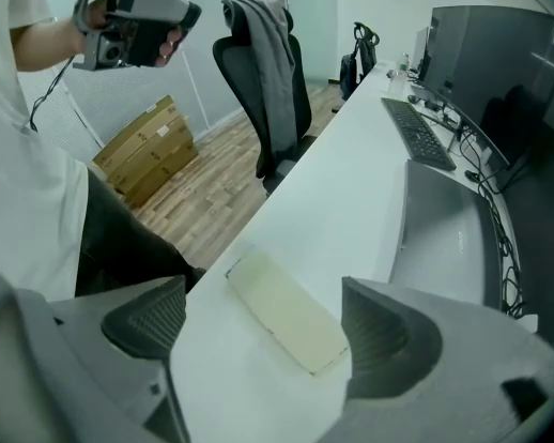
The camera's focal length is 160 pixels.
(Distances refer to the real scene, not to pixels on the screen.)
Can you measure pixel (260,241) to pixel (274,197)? Roughly 0.088 meters in a straight line.
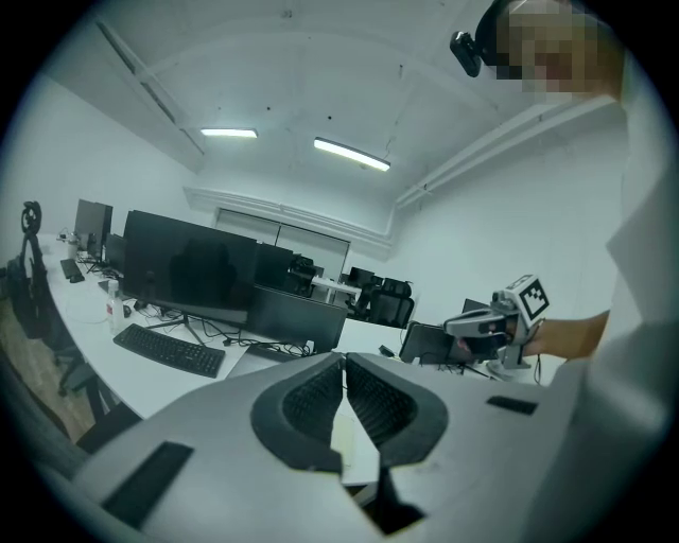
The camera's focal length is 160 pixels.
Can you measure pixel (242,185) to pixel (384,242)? Roughly 3.640 meters in a straight line.
